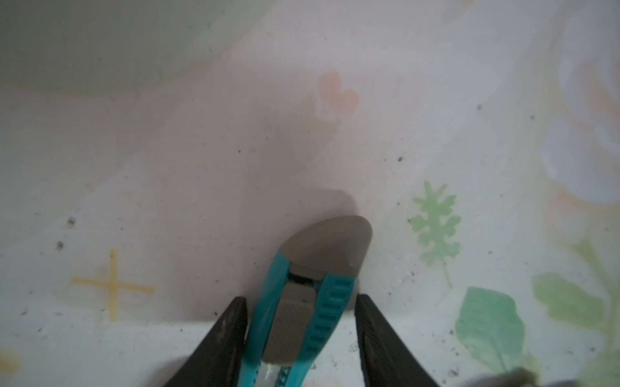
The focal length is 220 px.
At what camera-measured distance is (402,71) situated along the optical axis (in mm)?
79

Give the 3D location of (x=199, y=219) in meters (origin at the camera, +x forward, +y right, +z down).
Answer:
(0.087, -0.041, 0.012)

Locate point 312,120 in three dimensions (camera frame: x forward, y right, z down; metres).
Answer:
(0.081, 0.003, -0.024)

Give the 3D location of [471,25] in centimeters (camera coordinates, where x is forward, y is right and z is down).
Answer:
(7.7, 5.9, -5.3)

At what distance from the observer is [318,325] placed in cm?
8.3

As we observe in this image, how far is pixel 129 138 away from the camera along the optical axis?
0.08 meters

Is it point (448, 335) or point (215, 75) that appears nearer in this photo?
point (215, 75)

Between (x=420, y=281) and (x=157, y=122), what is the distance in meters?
0.12

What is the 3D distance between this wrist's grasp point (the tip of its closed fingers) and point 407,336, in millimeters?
51

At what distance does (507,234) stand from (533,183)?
0.072ft

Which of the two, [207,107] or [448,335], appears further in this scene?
[448,335]

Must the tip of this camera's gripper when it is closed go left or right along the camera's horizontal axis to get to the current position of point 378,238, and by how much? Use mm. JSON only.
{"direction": "right", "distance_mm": 31}

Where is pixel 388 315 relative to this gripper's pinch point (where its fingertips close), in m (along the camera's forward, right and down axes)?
(0.004, 0.039, 0.004)

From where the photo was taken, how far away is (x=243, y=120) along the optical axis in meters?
0.08

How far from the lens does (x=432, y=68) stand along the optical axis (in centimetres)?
7.9

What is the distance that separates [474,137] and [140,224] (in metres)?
0.14

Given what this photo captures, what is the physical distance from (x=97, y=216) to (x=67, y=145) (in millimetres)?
26

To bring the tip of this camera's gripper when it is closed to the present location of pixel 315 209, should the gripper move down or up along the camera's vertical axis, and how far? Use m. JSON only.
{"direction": "up", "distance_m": 0.042}

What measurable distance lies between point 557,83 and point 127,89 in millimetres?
158

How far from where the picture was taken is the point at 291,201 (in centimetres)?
8.7

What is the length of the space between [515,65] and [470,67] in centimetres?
1.7

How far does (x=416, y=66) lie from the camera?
7.9cm

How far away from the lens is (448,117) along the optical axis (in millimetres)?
82

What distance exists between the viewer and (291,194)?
0.284ft
